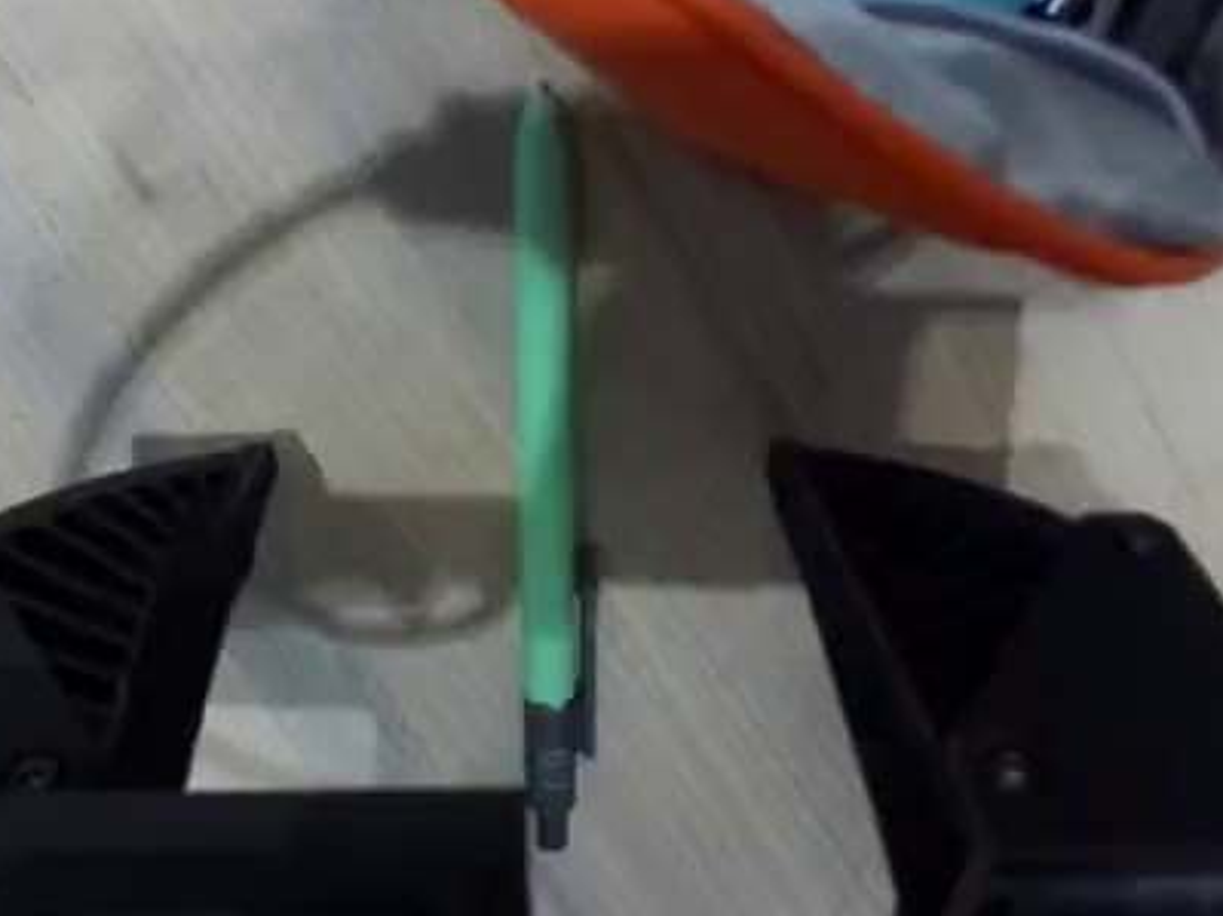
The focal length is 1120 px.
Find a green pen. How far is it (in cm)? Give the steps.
Position in the image: (541, 454)
Edge pixels: (537, 87), (562, 846)
Span in the image = √((562 - 537)² + (846 - 87)²) = 759 px
Real span ≈ 14.6 cm
Distance from the camera = focal length × real span / span in the image = 1120 × 14.6 / 759 = 21.5 cm
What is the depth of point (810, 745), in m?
0.224
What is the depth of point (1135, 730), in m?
0.113
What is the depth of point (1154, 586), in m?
0.132
